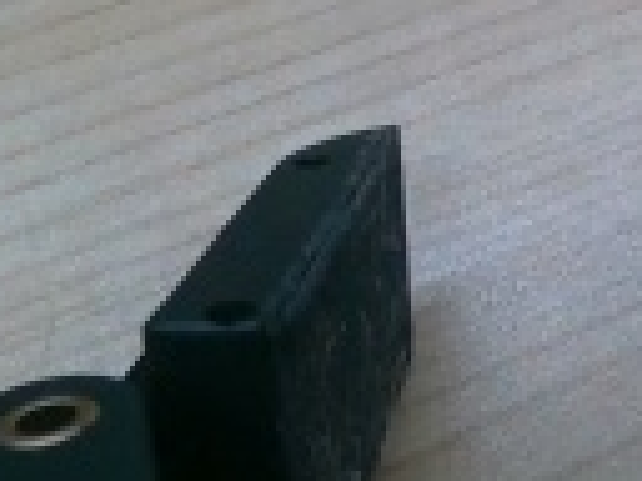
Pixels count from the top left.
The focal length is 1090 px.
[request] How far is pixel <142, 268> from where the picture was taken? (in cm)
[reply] 15
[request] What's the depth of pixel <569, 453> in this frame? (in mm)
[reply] 129
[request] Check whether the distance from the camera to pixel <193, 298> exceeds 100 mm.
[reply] No.
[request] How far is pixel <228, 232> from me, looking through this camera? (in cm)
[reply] 9
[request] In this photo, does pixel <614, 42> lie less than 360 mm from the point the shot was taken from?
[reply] Yes.
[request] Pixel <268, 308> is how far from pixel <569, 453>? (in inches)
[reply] 3
